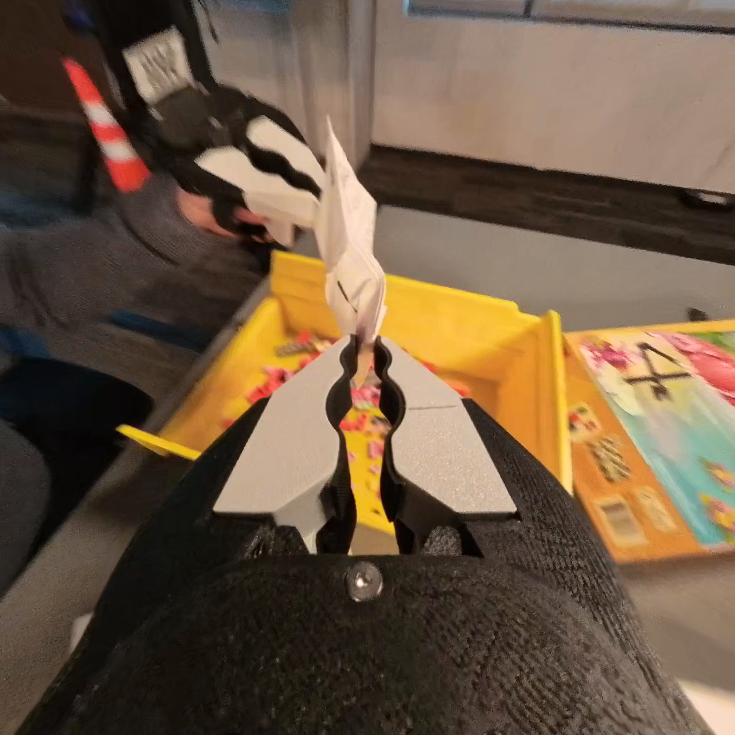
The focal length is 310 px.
What's the length of the vector from pixel <360, 155> to pixel <163, 105> (feet)? A rough figure will do.
8 feet
What's the length of the vector from pixel <562, 207> to pixel <660, 496> (feet)? A rough figure will do.
8 feet
What's the length of the vector from pixel <36, 109> to pixel <324, 490> (feet)? A rough figure will do.
15 feet
So which is further, pixel <660, 496> or pixel <562, 207>?
pixel <562, 207>
Camera-to-pixel <360, 155> range (feet)? A rough figure will do.
8 feet
